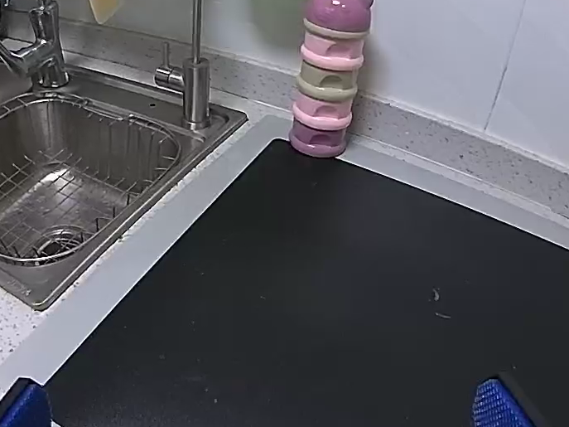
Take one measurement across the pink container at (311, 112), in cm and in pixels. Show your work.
Actual size ≈ 7.3 cm
Edges: (292, 110), (351, 117)
Size in pixels = √((351 − 292)² + (117 − 110)²) = 59 px
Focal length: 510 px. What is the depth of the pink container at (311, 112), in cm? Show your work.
Depth = focal length × actual size / size in pixels = 510 × 7.3 / 59 = 63.1 cm
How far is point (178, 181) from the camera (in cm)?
58.3
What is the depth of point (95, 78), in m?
0.772
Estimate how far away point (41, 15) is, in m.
0.664
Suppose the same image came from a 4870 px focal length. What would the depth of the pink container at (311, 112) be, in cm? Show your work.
Depth = focal length × actual size / size in pixels = 4870 × 7.3 / 59 = 602.6 cm
